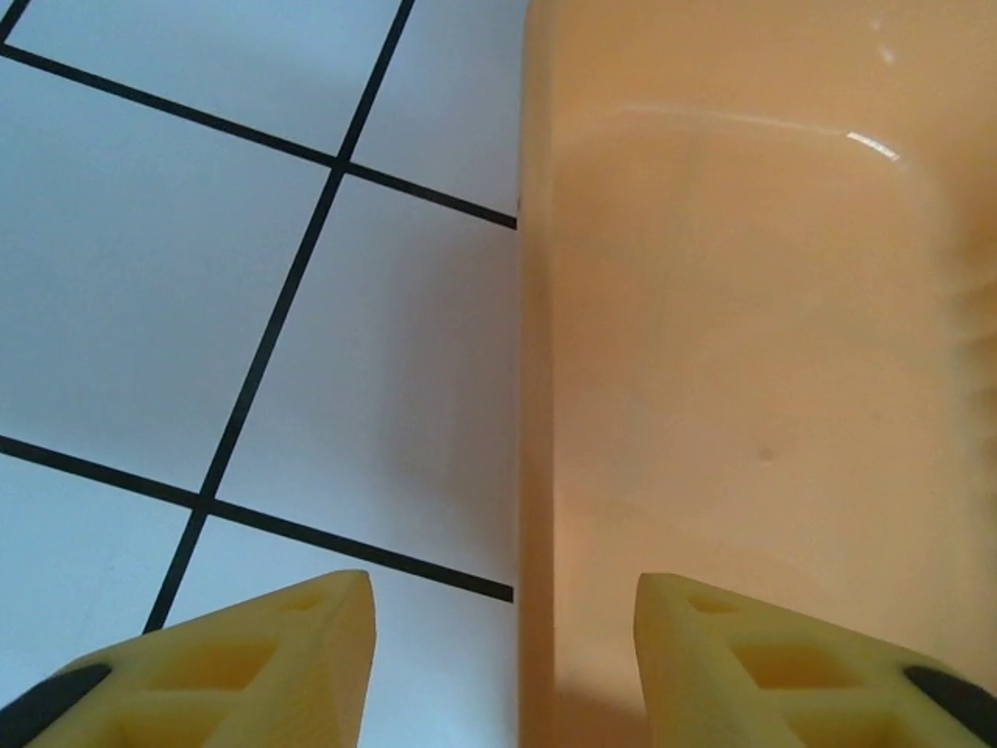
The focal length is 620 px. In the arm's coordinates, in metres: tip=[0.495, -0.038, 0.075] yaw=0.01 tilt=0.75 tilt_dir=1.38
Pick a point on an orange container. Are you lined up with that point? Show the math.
Orange container: pixel (759, 206)
Spot straight below the gripper: (455, 579)
Error right in the image: about 0.093 m
Error up in the image: about 0.111 m
Image right, in the arm's axes = (cos(yaw), sin(yaw)) = (cos(0.01), sin(0.01)) = (1.000, 0.010)
Image up, in the arm's axes = (-sin(yaw), cos(yaw)) = (-0.010, 1.000)
Move = error right * image right + error up * image up = 0.093 * (1.000, 0.010) + 0.111 * (-0.010, 1.000) = (0.092, 0.112) m
Goal = tip + move = (0.495, -0.038) + (0.092, 0.112) = (0.587, 0.074) m
Distance to move = sqrt(0.092^2 + 0.112^2) = 0.145 m
Lined up (within 0.02 m)? 0.145 >= 0.02, so no
